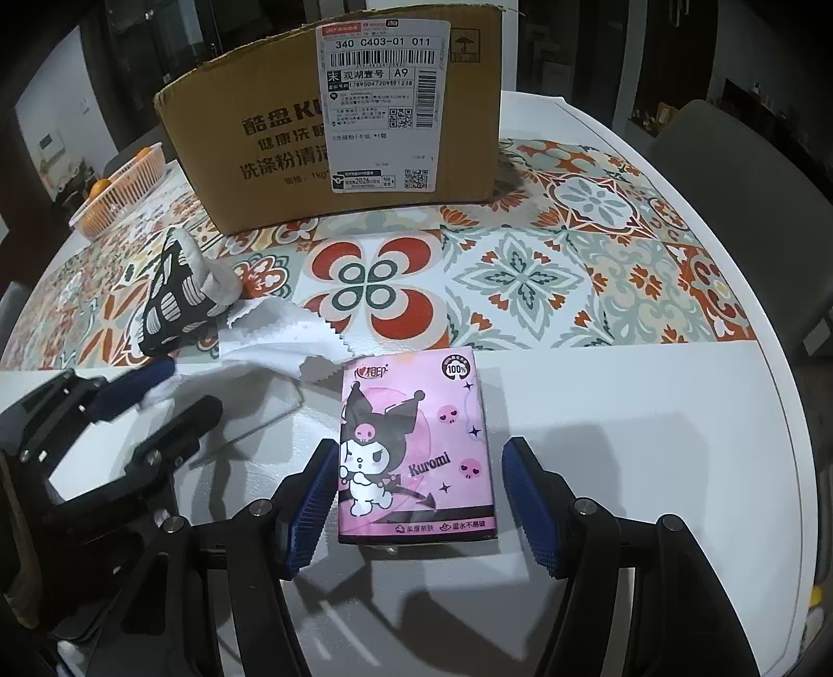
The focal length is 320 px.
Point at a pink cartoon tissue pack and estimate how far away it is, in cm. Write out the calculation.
Location: (415, 478)
Endpoints: (339, 451), (485, 442)
Size in the image = √((485 - 339)² + (451 - 442)²) = 146 px
Physical size ≈ 4.9 cm
Distance from the camera = focal length × physical size / size in the image = 320 × 4.9 / 146 = 10.7 cm
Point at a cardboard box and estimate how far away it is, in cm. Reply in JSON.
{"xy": [224, 149], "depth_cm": 15.6}
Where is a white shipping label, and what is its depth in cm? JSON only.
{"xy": [406, 85], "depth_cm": 13.6}
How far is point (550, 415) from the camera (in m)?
0.135
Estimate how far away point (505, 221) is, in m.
0.206
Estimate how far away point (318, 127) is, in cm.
15.7
